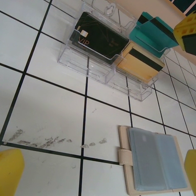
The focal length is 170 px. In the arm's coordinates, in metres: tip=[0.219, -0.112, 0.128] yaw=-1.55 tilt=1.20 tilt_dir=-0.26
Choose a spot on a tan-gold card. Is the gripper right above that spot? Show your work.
Tan-gold card: pixel (140, 63)
Going straight down, the gripper lands at: (37, 185)
Gap right in the image ~ 0.130 m
Gap up in the image ~ 0.217 m
Image right, in the arm's axes = (cos(yaw), sin(yaw)) = (cos(-1.55), sin(-1.55)) = (0.021, -1.000)
Image up, in the arm's axes = (-sin(yaw), cos(yaw)) = (1.000, 0.021)
Move = gap right * image right + gap up * image up = 0.130 * (0.021, -1.000) + 0.217 * (1.000, 0.021) = (0.220, -0.125) m
Target = tip + move = (0.219, -0.112) + (0.220, -0.125) = (0.439, -0.237) m
Distance to move = sqrt(0.220**2 + (-0.125)**2) = 0.253 m
Lined up (within 0.02 m)? 0.253 >= 0.02, so no
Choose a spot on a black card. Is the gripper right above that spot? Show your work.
Black card: pixel (100, 38)
Going straight down, the gripper lands at: (37, 185)
Gap right in the image ~ 0.034 m
Gap up in the image ~ 0.216 m
Image right, in the arm's axes = (cos(yaw), sin(yaw)) = (cos(-1.55), sin(-1.55)) = (0.021, -1.000)
Image up, in the arm's axes = (-sin(yaw), cos(yaw)) = (1.000, 0.021)
Move = gap right * image right + gap up * image up = 0.034 * (0.021, -1.000) + 0.216 * (1.000, 0.021) = (0.217, -0.029) m
Target = tip + move = (0.219, -0.112) + (0.217, -0.029) = (0.436, -0.141) m
Distance to move = sqrt(0.217**2 + (-0.029)**2) = 0.219 m
Lined up (within 0.02 m)? 0.219 >= 0.02, so no
